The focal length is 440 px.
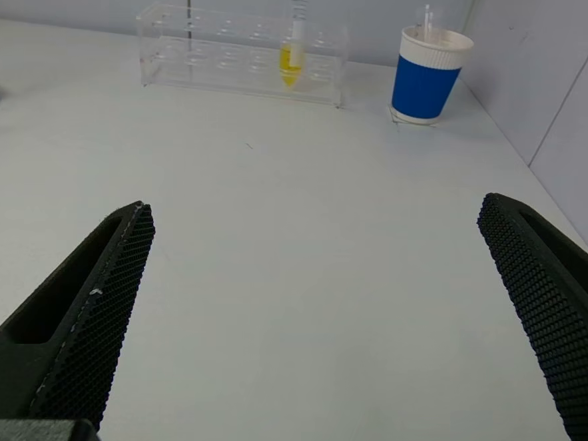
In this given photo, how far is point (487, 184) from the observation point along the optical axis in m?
0.421

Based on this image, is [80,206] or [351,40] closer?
[80,206]

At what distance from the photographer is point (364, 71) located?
0.631m

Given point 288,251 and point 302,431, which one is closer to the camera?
point 302,431

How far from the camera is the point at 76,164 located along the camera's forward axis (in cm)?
36.6

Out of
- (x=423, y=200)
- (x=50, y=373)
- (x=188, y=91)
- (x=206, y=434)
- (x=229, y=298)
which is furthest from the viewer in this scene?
(x=188, y=91)

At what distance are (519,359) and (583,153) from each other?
0.219 metres

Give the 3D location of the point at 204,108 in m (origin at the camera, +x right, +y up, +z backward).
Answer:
(-0.099, 0.123, -0.476)

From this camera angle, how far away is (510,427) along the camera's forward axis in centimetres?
22.7

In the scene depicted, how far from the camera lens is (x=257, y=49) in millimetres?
635

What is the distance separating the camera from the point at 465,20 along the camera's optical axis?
2.125 ft

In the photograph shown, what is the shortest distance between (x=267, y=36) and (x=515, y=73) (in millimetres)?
346

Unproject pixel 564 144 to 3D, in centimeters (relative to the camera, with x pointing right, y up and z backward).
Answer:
(25.2, 7.1, -41.0)

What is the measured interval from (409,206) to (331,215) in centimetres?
7.5

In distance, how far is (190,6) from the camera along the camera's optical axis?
633mm

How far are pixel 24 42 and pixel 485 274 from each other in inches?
24.44

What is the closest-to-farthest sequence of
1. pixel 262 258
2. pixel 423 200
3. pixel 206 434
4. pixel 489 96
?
1. pixel 206 434
2. pixel 262 258
3. pixel 423 200
4. pixel 489 96

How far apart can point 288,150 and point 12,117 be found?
27.1cm

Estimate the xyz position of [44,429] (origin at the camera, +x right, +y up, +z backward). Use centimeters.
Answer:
(-3.5, -3.0, -5.9)

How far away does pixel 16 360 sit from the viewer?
0.071m

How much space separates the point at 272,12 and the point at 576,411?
0.655 metres

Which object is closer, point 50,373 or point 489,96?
point 50,373

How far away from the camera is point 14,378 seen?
0.223 ft
